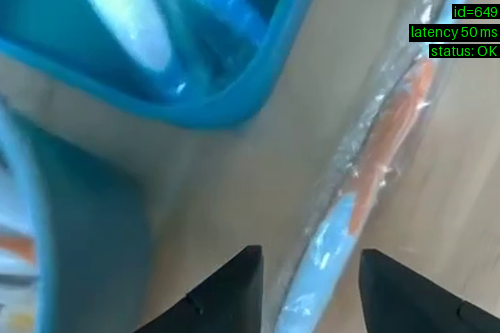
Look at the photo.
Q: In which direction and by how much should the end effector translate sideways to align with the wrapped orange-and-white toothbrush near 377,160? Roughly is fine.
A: Right 2 cm.
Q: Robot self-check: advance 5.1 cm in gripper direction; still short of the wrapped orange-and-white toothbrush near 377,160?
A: Nope.
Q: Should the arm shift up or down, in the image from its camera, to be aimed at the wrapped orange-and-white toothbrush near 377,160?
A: Up.
